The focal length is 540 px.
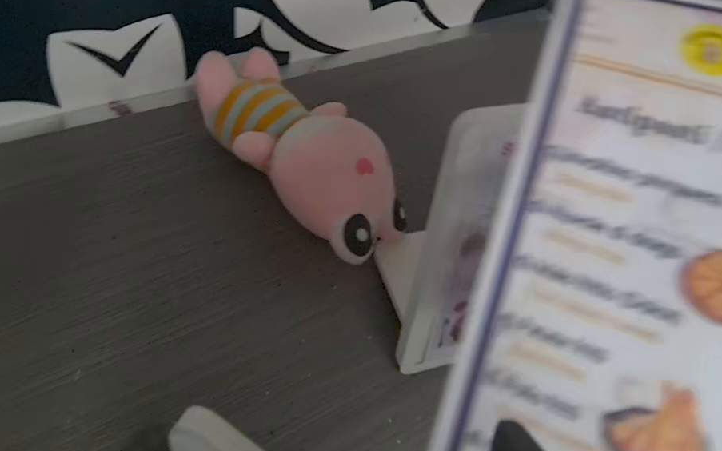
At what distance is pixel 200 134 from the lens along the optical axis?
50.1cm

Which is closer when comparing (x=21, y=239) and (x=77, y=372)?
(x=77, y=372)

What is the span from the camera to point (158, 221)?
1.469ft

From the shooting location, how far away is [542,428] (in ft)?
0.477

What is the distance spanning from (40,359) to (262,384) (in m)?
0.158

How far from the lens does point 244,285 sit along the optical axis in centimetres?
43.9

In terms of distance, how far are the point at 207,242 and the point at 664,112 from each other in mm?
372

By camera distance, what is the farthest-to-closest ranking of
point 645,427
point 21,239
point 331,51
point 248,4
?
point 331,51 > point 248,4 > point 21,239 > point 645,427

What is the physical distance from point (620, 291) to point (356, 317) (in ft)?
1.039

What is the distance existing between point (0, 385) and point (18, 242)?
4.12 inches

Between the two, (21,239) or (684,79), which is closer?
(684,79)

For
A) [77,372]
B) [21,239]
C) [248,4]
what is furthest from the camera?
[248,4]

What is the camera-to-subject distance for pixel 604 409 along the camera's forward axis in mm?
144

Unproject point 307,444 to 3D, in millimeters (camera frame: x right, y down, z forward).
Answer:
(-39, 140, 395)

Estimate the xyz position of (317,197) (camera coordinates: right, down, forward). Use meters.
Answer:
(-0.034, -0.022, 0.412)

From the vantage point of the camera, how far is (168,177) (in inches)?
18.51

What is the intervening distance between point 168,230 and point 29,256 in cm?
10.7

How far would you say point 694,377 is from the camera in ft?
0.462

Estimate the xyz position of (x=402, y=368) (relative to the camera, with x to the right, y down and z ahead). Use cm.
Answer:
(3.0, 9.8, 42.7)

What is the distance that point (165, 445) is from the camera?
9.7cm

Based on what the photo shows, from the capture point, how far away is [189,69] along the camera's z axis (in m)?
0.533

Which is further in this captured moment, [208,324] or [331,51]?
[331,51]

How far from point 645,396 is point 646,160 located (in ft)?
0.179
